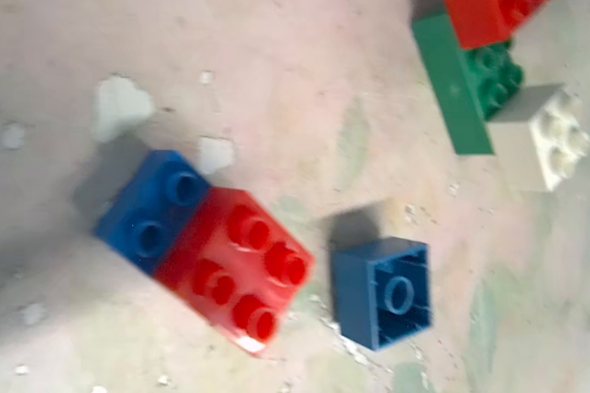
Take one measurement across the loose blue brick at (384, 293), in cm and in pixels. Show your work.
Physical size: about 3.7 cm
Edge pixels: (334, 296), (429, 292)
Size in the image = sqrt((429 - 334)^2 + (296 - 292)^2) = 95 px
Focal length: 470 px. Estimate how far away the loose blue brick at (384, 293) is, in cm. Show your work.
Depth = focal length * physical size / size in the image = 470 * 3.7 / 95 = 18.3 cm
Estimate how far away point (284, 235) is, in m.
0.130
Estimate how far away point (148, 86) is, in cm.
14.7
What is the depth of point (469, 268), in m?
0.228
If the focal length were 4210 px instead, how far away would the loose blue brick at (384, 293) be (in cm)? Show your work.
Depth = focal length * physical size / size in the image = 4210 * 3.7 / 95 = 164.0 cm
